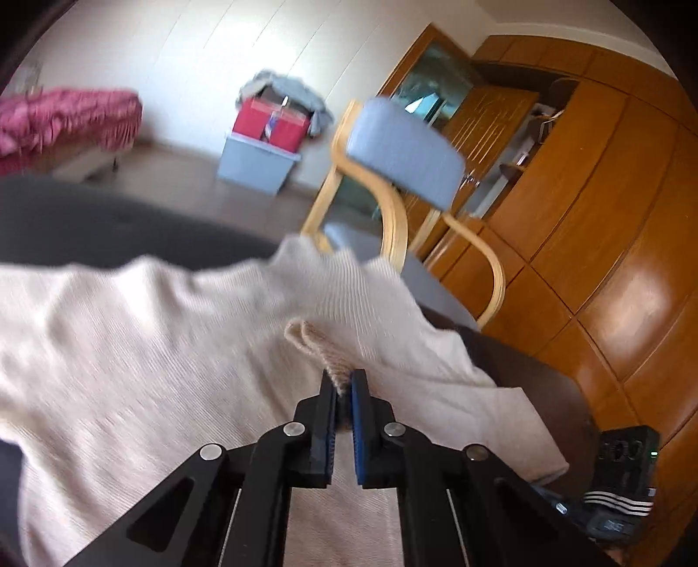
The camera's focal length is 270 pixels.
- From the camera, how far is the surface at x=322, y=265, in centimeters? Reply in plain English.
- Looking through the camera, the surface at x=322, y=265 is about 32.9 cm away.
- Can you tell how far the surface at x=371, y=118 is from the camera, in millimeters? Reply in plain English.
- The distance from the camera to the surface at x=371, y=118 is 577 mm.
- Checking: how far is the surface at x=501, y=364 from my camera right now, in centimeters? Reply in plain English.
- The camera sees the surface at x=501, y=364 at a depth of 45.0 cm.
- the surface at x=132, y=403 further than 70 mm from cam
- Yes
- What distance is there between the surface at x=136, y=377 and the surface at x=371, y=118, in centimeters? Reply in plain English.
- Taking depth into account, the surface at x=136, y=377 and the surface at x=371, y=118 are 72.8 cm apart.
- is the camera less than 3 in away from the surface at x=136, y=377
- No
